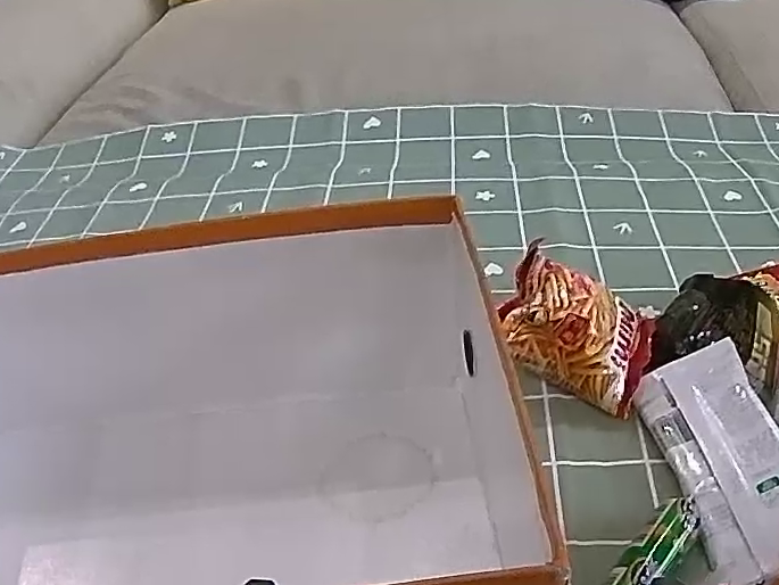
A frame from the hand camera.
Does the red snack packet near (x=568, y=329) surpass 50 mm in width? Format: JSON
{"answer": true}
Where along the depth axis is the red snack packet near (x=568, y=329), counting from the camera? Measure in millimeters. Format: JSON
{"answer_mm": 436}
